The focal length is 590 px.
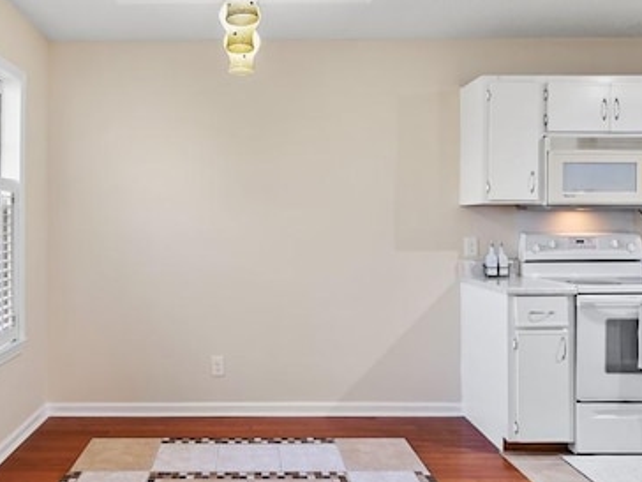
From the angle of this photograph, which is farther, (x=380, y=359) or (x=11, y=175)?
(x=380, y=359)

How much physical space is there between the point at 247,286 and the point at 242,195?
61cm

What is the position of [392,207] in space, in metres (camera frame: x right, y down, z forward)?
(0.46, -0.22, 4.04)

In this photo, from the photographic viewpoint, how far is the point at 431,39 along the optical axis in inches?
159

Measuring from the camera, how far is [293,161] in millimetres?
3947

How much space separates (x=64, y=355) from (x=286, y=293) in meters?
1.55

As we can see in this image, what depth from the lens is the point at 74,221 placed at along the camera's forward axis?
12.5 ft

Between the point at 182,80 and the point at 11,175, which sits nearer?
the point at 11,175

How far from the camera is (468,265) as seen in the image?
161 inches

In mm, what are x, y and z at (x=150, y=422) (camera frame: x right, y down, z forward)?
(-1106, 1176, 3749)

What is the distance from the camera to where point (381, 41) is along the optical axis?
157 inches

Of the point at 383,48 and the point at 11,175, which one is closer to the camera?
the point at 11,175

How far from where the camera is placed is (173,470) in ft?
9.90

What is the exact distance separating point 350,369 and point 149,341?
136 centimetres

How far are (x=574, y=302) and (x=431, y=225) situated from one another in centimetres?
98

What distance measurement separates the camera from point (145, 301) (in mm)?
3864

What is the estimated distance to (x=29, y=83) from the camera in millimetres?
3398

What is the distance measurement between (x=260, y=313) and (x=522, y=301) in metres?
1.60

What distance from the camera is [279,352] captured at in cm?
397

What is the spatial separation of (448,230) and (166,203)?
74.2 inches

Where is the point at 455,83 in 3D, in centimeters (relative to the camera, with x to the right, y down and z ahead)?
(87, -104, 407)
